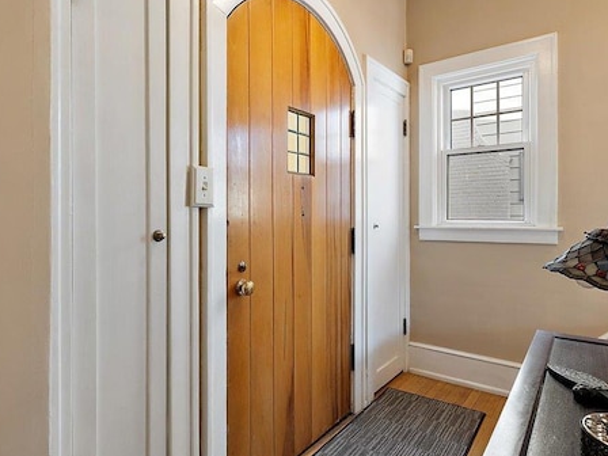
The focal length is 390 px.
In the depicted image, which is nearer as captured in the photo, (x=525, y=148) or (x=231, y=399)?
(x=231, y=399)

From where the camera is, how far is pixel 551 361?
1.15m

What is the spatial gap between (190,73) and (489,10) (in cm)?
215

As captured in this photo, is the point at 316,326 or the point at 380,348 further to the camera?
the point at 380,348

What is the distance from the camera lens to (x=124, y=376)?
1.20 m

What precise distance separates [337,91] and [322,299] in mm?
1111

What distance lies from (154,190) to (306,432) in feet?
4.54

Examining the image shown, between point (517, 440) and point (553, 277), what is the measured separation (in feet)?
6.08

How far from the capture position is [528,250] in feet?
7.71

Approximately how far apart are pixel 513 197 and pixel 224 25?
1.99 m

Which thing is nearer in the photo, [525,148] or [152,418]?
[152,418]

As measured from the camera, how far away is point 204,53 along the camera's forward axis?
1380 mm

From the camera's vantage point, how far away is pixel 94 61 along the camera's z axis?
1.11m

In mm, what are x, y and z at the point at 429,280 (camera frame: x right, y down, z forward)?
(910, 374, 2776)

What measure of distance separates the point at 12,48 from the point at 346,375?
2.02 meters

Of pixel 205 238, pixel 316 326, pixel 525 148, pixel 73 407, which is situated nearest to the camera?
pixel 73 407

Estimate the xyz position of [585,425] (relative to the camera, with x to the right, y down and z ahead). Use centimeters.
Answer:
(48, 33, 64)

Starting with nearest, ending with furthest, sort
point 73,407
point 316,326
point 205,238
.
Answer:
point 73,407
point 205,238
point 316,326

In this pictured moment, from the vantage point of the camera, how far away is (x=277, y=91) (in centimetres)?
173

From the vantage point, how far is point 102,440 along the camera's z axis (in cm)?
115

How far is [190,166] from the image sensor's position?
1.35 meters

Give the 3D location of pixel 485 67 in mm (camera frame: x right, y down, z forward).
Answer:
(1184, -1047, 2471)

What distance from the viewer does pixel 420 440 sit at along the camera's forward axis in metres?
1.99
